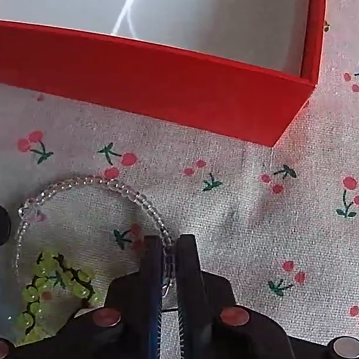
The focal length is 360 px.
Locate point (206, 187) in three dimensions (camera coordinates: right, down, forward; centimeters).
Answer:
(1.0, 0.3, 13.3)

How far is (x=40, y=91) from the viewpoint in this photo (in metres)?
0.148

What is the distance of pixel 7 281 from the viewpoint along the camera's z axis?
0.127 metres

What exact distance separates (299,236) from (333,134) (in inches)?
1.79

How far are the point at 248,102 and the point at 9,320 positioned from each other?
0.387 feet

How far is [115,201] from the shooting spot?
133mm

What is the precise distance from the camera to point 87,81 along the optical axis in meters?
0.122

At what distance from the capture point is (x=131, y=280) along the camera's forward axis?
0.317ft

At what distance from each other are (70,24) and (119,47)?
0.130 ft

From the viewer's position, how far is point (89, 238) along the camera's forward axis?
0.428ft

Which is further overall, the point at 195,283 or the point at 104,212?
the point at 104,212

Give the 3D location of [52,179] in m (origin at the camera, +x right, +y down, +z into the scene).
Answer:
(-0.050, 0.000, 0.136)

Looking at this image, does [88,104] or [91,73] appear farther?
[88,104]

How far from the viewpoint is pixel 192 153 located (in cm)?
14.0

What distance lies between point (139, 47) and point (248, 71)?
0.029 meters

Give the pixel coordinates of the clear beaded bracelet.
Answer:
(104,190)

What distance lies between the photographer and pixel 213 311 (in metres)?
0.084

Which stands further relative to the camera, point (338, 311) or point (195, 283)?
point (338, 311)
